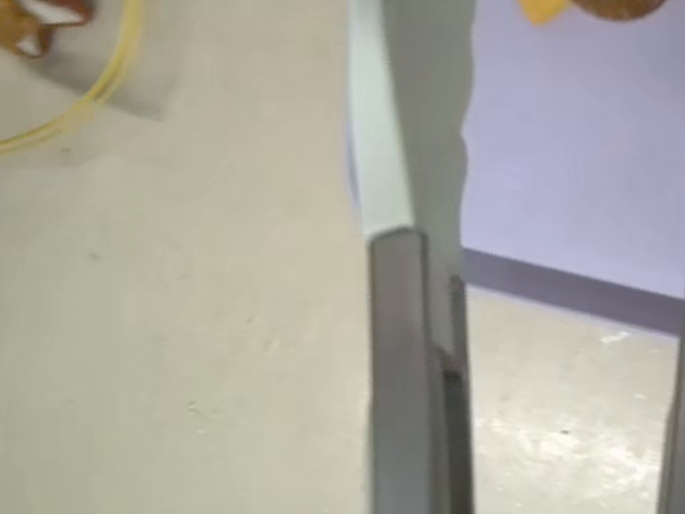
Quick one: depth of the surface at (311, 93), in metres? 0.262 metres or so.
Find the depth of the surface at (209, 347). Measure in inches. Its depth is about 12.1 inches.
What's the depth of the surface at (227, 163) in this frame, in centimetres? 28.7 centimetres, roughly.
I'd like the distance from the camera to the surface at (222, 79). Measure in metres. I'd say 0.282 metres.
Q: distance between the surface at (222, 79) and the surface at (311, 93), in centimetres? Around 3.7 centimetres, point to point.
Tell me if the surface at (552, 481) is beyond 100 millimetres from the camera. yes
